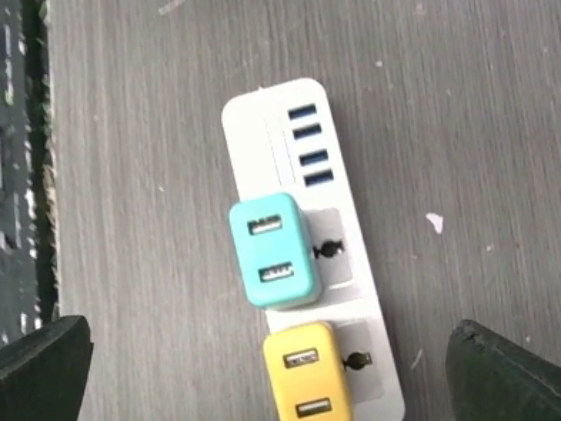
Check if the white power strip at pixel (323,166) is closer to camera than the yellow plug at pixel (307,381). Reply YES or NO.

NO

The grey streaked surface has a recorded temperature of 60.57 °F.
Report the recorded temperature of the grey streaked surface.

60.57 °F

Tell me how far into the scene the spot at pixel (211,177) sits, measured from the camera.

approximately 31.1 centimeters

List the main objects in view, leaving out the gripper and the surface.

White power strip, teal adapter, yellow adapter

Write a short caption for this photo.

Power strip with two colourful adapters on a grey surface

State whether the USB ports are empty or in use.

The USB ports are empty.

